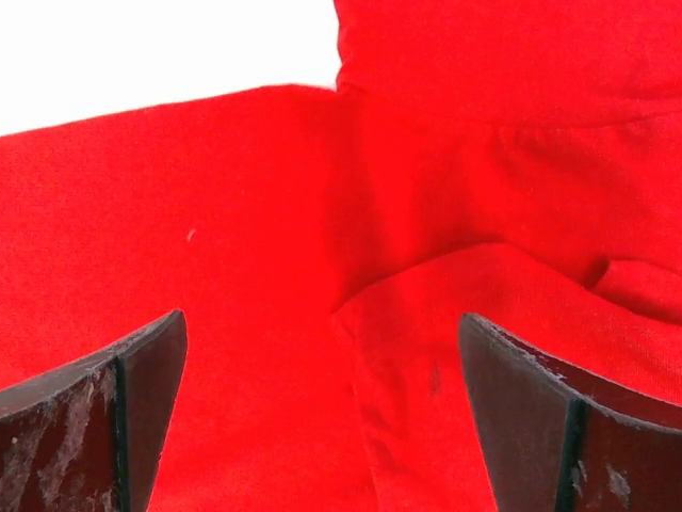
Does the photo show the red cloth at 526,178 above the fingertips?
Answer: yes
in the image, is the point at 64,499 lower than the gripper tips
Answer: yes
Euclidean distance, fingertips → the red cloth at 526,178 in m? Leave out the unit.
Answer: 0.10
